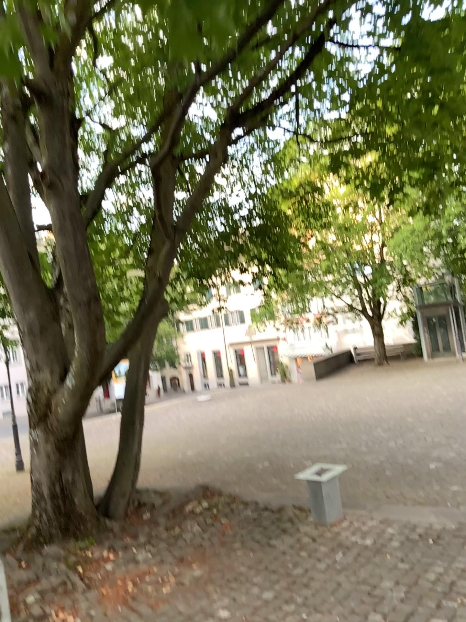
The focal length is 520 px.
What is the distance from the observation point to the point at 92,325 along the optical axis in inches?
152

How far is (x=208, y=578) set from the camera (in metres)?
3.56

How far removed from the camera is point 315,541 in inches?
152

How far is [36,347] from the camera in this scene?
430 cm

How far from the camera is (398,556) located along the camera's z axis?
3.44 meters

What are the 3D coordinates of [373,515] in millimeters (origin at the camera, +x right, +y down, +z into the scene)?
(1136, 1670, 4203)

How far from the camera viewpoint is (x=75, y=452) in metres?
4.51

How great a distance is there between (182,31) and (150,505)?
4498 millimetres

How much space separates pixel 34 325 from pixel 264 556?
255cm

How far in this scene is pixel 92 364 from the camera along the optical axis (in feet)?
13.1

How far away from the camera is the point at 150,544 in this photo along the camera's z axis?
4.20 metres

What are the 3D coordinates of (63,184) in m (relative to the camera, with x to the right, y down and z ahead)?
(-1.17, -0.85, 3.55)

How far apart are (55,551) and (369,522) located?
2.52m

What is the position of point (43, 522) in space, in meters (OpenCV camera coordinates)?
(-1.63, 1.83, 4.45)

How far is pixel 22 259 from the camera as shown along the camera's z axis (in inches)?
167
